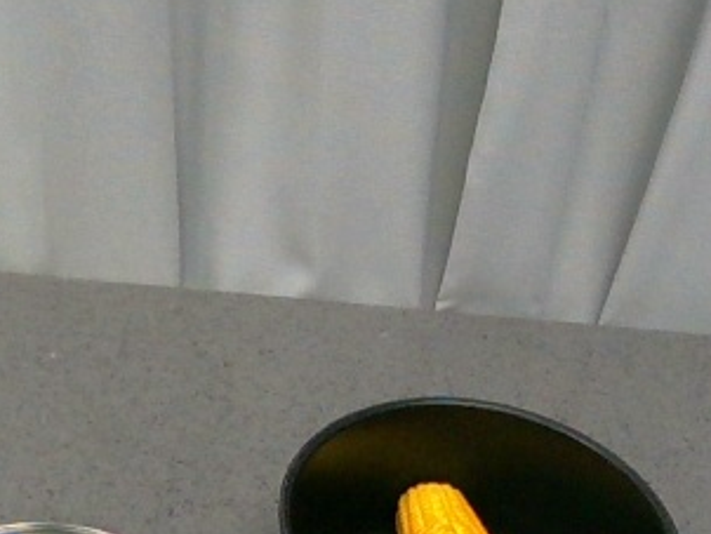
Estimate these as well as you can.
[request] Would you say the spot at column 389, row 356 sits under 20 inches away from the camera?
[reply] no
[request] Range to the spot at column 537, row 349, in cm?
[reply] 69.9 centimetres
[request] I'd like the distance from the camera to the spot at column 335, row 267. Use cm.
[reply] 71.8 centimetres
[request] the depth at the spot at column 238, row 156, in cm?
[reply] 69.1 centimetres
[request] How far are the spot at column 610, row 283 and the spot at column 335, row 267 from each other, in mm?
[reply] 208 millimetres
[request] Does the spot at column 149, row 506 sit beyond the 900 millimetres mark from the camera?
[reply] no
